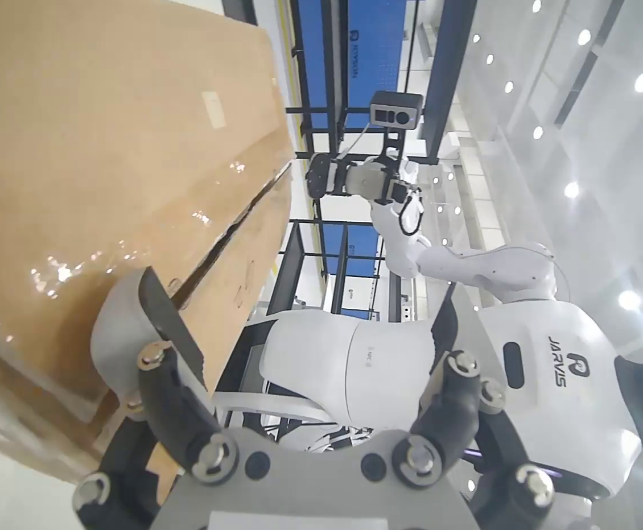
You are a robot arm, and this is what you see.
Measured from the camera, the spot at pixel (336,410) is 0.511 meters away.
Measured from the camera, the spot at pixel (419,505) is 0.049 meters away.
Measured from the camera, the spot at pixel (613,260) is 3.721 meters away.
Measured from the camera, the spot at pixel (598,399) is 0.332 meters away.
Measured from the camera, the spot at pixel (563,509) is 0.316 meters away.
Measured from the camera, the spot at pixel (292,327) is 0.594 meters away.
